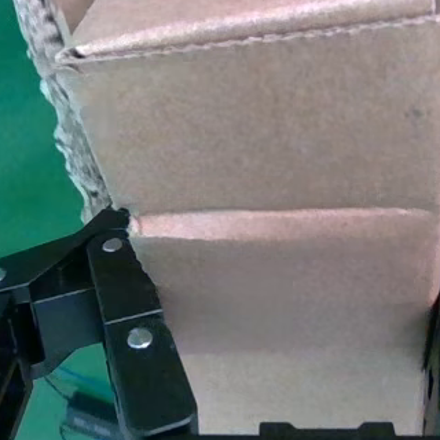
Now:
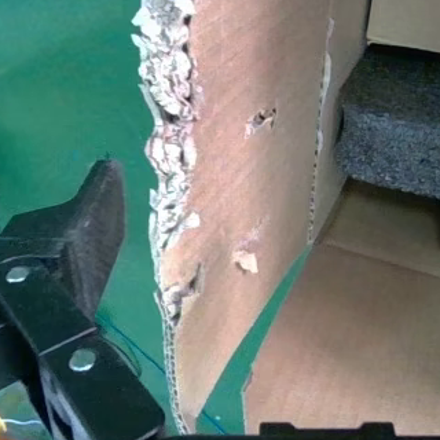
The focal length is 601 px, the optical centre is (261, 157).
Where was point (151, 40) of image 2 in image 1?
[68, 146]
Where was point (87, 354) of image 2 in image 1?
on the gripper
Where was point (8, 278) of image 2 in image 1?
on the gripper
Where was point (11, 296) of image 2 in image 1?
on the gripper
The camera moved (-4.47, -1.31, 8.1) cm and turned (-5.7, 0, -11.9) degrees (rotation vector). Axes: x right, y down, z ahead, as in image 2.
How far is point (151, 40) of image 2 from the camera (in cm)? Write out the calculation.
Same point in image 1: (68, 146)
Lens distortion: small
Corrected for the turn = (68, 146) rotated by (5.7, 0, 11.9) degrees = (79, 46)
Parallax in x = 79 - 151 = -72 px
Pixels from centre = 79 - 261 = -182 px
Depth = (focal length * move right - pixels from centre * move ahead) / parallax = (601 * (-4.47) - (-182) * 8.1) / (-72) = (-2686.47 - (-1474.2)) / (-72) = -1212.27 / (-72) = 16.8 cm
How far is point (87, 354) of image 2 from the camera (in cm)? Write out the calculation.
Same point in image 1: it moves with the camera, so can't triangulate
Depth by eye ≈ 9.2 cm
